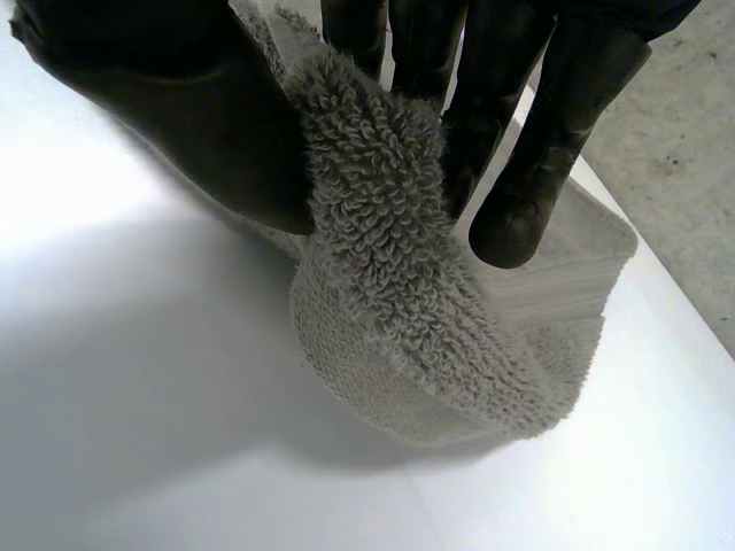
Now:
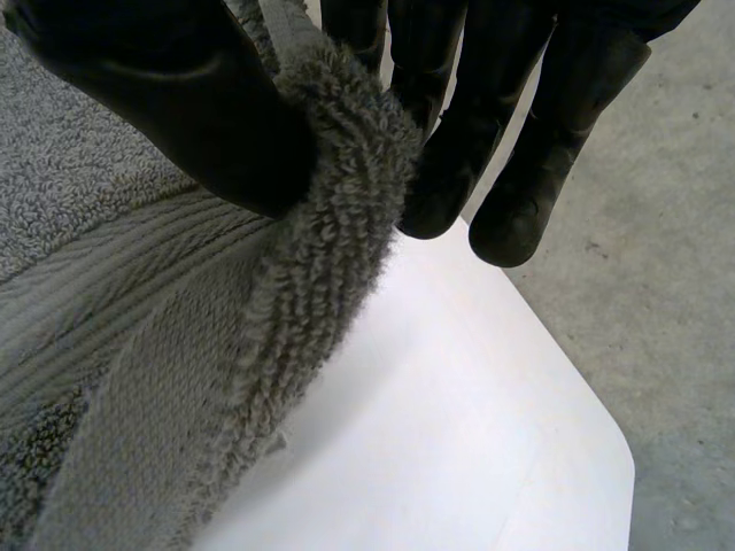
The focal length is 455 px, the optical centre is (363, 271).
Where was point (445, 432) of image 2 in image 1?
[712, 491]
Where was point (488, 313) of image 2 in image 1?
[700, 358]
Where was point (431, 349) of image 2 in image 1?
[672, 394]
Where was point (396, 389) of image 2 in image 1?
[662, 437]
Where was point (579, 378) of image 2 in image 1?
out of view
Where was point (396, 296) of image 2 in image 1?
[631, 333]
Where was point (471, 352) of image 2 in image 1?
[702, 401]
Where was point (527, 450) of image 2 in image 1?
out of view
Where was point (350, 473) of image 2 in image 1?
[658, 529]
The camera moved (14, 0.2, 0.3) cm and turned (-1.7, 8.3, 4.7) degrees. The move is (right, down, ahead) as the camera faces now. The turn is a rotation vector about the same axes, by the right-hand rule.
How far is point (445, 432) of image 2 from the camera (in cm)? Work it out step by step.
Match in image 1: (712, 491)
Lens distortion: small
Without the rotation = (712, 491) rotated by (1.7, -8.3, -4.7) degrees = (628, 432)
Shift in x = 628 − 445 = 183 px
Pixels from centre = 628 − 363 = 265 px
Depth = (focal length × move right − pixels from centre × move ahead) ÷ shift = (455 × 14 − 265 × 0.3) ÷ 183 = (6370 − 79.5) ÷ 183 = 6290.5 ÷ 183 = 34.4 cm
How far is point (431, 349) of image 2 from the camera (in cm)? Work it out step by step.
Match in image 1: (672, 394)
Lens distortion: small
Without the rotation = (672, 394) rotated by (1.7, -8.3, -4.7) degrees = (590, 349)
Shift in x = 590 − 431 = 159 px
Pixels from centre = 590 − 363 = 227 px
Depth = (focal length × move right − pixels from centre × move ahead) ÷ shift = (455 × 14 − 227 × 0.3) ÷ 159 = (6370 − 68.1) ÷ 159 = 6301.9 ÷ 159 = 39.6 cm
